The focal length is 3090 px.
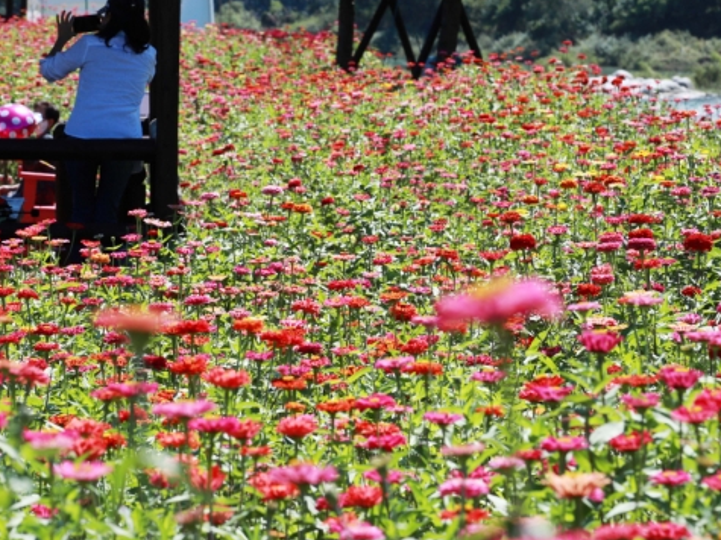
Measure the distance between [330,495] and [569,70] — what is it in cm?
2127

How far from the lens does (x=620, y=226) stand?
41.4ft

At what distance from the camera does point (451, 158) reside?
17106mm

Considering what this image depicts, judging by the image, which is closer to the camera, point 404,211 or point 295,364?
point 295,364

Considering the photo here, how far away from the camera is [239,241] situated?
11906 mm

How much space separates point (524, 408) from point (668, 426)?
5.59 feet

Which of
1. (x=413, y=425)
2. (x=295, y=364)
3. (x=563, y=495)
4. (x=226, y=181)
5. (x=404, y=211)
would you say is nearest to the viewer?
(x=563, y=495)

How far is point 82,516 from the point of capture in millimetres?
5197

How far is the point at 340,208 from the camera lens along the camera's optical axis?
1303 centimetres

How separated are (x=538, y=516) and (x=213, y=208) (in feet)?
30.4

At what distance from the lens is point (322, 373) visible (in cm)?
827

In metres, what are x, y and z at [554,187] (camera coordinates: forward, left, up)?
(15.02, -0.94, 0.40)

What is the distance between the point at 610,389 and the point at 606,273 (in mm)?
1477

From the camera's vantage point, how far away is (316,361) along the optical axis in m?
7.78

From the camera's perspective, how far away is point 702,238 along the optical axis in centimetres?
821

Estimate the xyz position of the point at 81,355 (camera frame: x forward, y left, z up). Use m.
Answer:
(8.70, 0.79, -0.24)

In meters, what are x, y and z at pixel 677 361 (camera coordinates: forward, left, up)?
(8.49, -0.87, -0.25)

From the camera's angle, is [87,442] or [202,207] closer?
[87,442]

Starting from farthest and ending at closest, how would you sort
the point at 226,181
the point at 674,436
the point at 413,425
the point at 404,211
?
the point at 226,181, the point at 404,211, the point at 413,425, the point at 674,436

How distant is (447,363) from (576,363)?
15.7 inches

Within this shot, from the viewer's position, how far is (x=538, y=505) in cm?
554

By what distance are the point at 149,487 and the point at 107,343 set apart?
1964 mm

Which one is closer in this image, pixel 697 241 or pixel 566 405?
pixel 566 405
